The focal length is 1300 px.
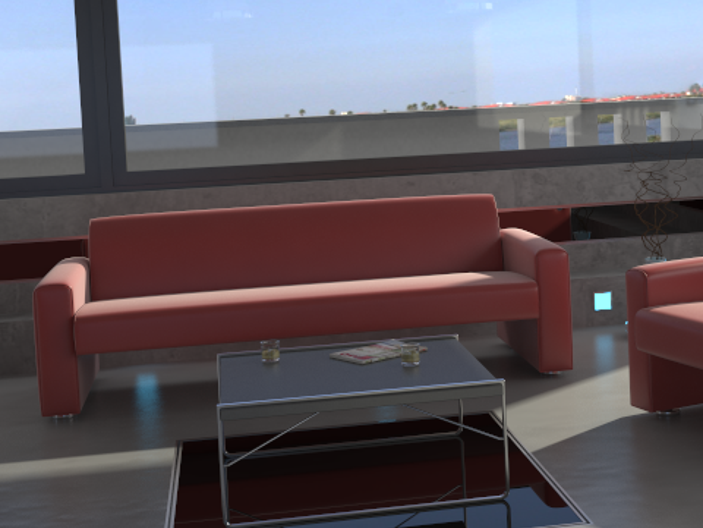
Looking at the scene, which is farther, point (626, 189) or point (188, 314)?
point (626, 189)

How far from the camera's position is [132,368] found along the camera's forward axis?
753 centimetres

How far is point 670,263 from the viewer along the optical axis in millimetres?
5656

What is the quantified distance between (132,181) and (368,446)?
301cm

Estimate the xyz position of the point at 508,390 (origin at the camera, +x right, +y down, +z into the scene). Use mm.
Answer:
(774, 620, 6385)

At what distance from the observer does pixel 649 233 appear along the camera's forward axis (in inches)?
323

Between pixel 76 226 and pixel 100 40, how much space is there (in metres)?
1.11

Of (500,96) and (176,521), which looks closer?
(176,521)

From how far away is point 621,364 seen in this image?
22.3 ft

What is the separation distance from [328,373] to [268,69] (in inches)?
133

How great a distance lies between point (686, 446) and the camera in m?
5.22

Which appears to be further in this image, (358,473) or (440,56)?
(440,56)

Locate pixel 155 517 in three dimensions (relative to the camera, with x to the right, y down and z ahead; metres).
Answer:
(-0.69, 0.90, 4.84)

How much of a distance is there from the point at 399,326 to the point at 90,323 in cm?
145

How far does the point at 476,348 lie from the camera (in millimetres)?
7470

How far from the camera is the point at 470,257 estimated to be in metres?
7.19

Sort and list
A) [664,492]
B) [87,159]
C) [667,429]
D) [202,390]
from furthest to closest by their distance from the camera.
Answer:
1. [87,159]
2. [202,390]
3. [667,429]
4. [664,492]

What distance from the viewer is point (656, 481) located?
4799 millimetres

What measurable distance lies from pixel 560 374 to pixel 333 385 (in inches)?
84.7

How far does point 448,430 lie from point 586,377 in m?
1.12

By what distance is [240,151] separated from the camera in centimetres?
803

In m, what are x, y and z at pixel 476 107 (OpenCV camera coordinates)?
(0.79, -0.98, 8.14)

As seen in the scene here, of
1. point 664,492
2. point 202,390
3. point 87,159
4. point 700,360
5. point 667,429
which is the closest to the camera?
point 664,492
